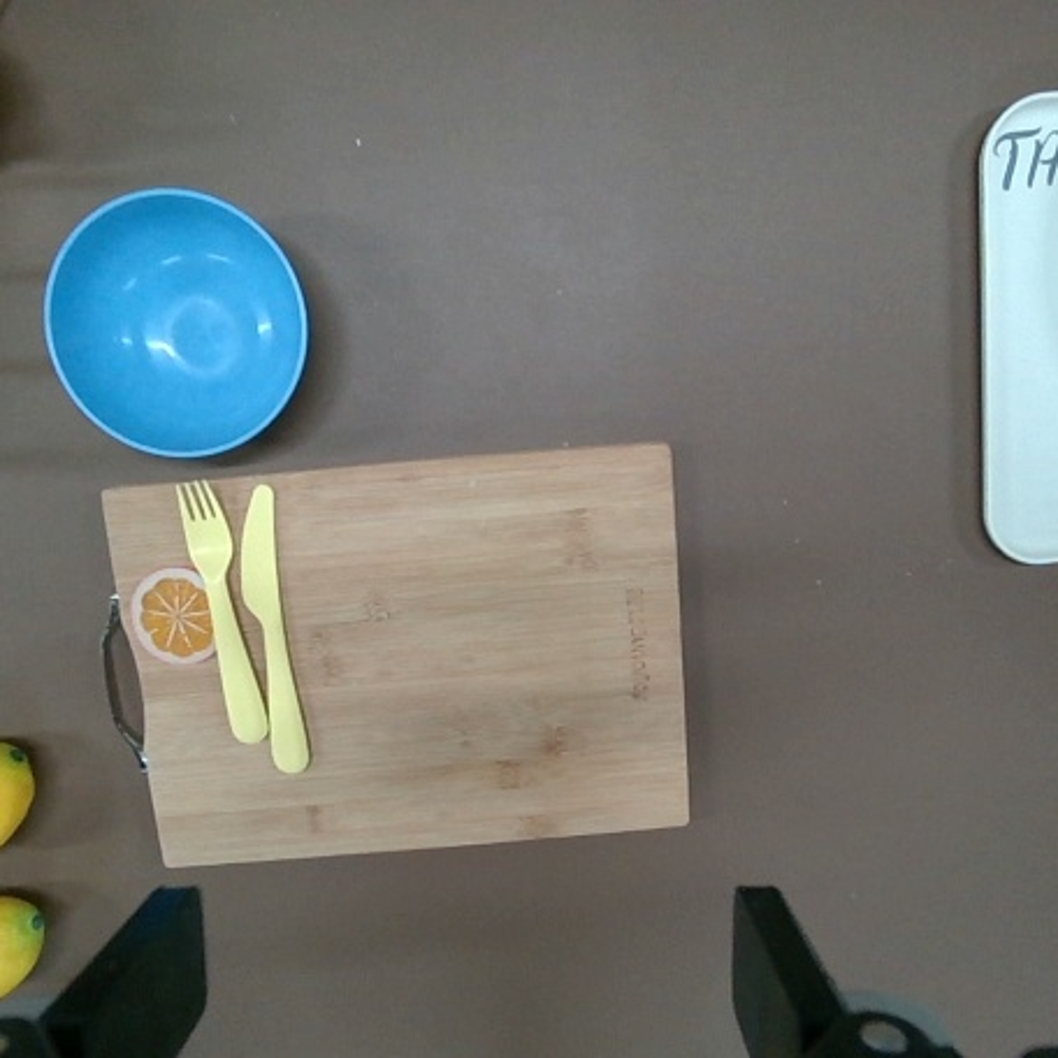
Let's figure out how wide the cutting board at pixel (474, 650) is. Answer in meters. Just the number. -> 0.325
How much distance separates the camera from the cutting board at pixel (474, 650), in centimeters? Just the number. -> 53.8
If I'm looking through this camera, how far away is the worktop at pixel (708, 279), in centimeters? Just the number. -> 51.7
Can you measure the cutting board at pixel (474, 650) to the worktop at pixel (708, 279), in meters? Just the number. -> 0.256
